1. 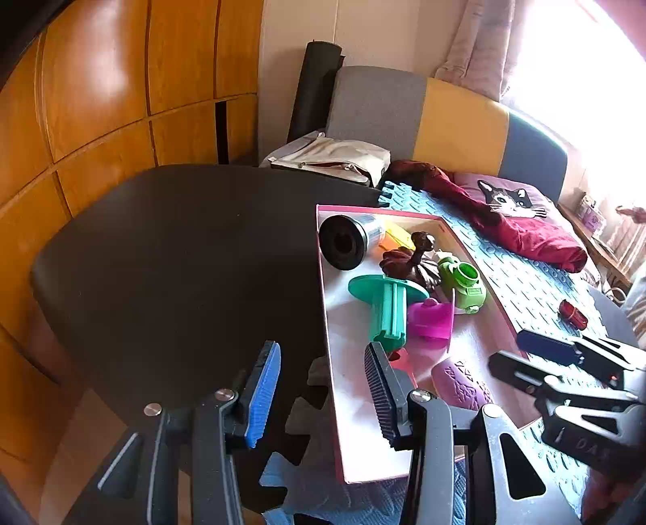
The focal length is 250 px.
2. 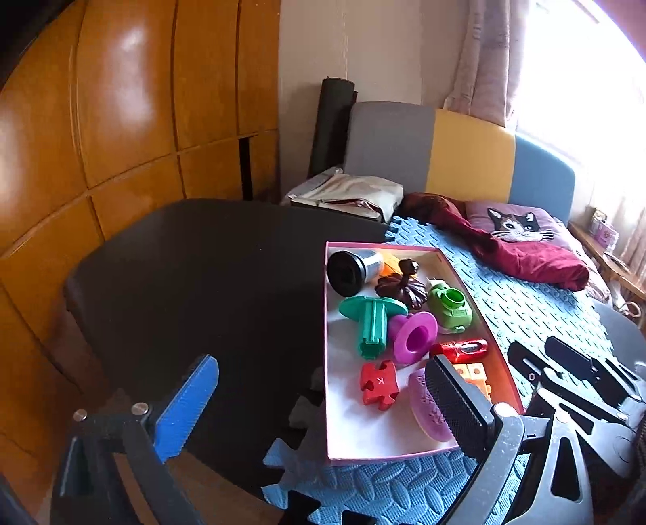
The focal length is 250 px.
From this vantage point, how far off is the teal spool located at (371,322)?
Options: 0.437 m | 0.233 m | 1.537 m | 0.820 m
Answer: 0.233 m
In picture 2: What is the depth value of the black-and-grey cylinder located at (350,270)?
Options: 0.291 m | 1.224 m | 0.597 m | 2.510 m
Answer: 0.291 m
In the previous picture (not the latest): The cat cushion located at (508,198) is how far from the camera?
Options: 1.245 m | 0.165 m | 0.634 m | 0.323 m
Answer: 0.634 m
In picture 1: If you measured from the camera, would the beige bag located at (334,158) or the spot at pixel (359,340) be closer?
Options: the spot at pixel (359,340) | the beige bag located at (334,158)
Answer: the spot at pixel (359,340)
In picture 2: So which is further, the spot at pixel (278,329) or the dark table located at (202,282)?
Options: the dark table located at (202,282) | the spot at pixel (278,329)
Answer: the dark table located at (202,282)
